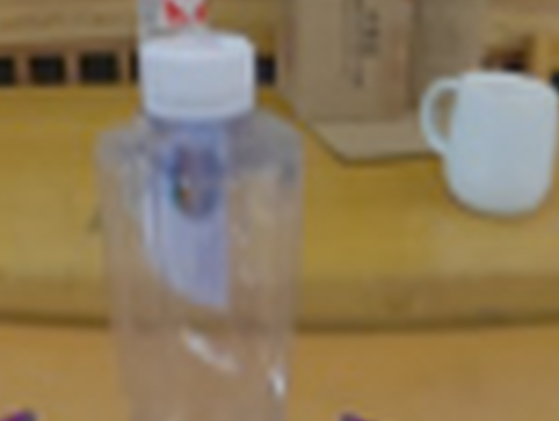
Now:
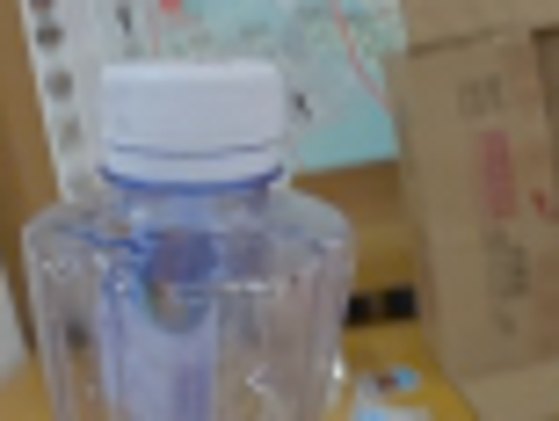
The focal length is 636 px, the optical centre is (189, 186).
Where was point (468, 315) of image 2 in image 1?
[322, 64]
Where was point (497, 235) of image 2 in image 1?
out of view
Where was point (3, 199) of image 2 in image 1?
out of view
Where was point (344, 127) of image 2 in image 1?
out of view
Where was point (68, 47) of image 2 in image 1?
out of view
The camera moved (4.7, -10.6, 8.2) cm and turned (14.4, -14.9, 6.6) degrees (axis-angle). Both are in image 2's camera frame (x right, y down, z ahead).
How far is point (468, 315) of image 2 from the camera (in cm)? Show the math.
In image 1: (322, 64)
Lens distortion: too large to triangulate
Depth ≈ 50.9 cm
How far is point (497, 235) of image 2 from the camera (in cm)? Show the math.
In image 1: out of view, so can't triangulate
Depth ≈ 48.8 cm
